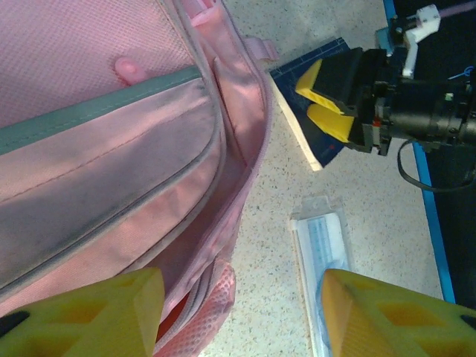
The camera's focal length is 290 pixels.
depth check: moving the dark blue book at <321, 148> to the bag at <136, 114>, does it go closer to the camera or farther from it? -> Closer.
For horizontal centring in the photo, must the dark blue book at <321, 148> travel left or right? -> Left.
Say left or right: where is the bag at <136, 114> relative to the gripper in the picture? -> Left.
